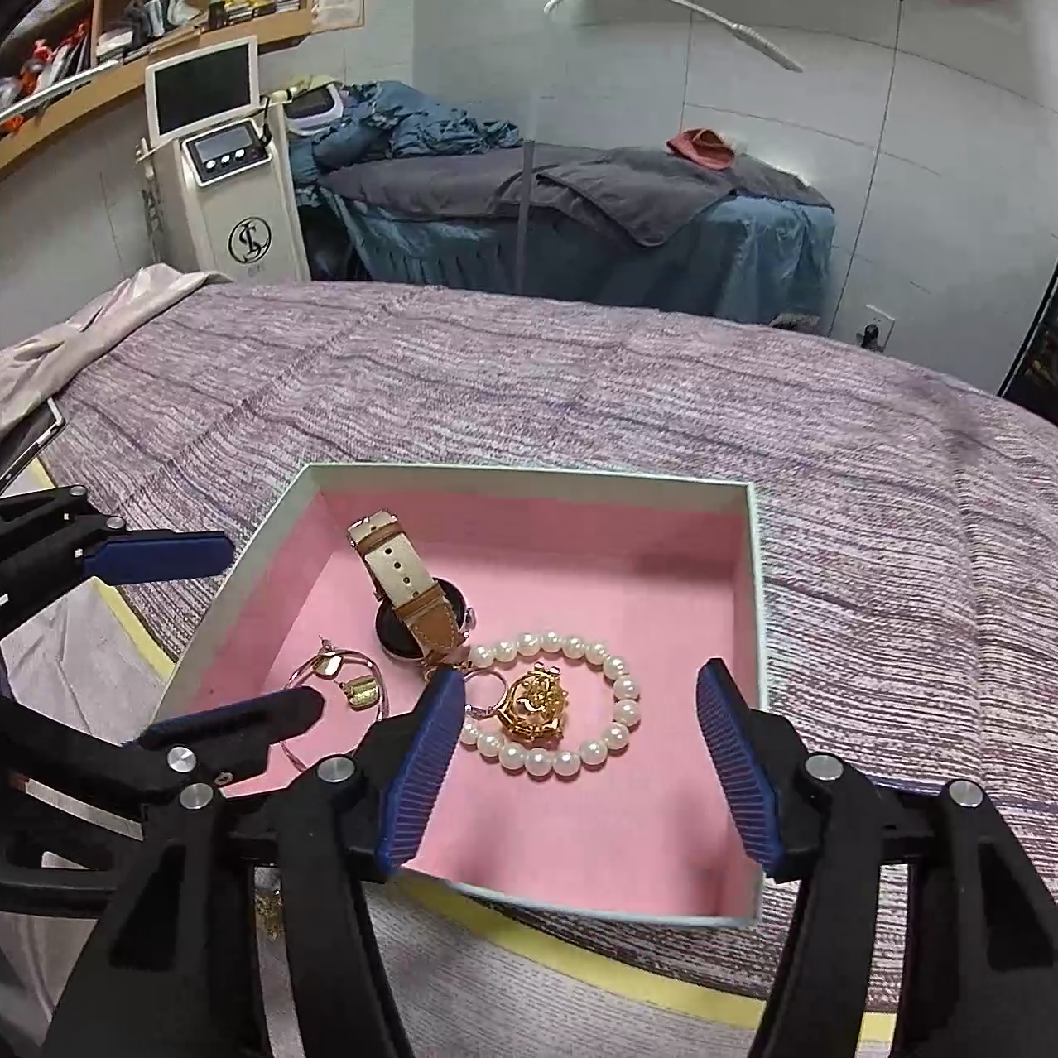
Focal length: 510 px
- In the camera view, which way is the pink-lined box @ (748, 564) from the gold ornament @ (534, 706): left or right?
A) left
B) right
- B)
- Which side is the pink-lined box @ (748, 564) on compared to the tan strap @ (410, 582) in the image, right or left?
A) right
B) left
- A)
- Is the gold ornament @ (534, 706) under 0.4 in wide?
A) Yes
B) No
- B)
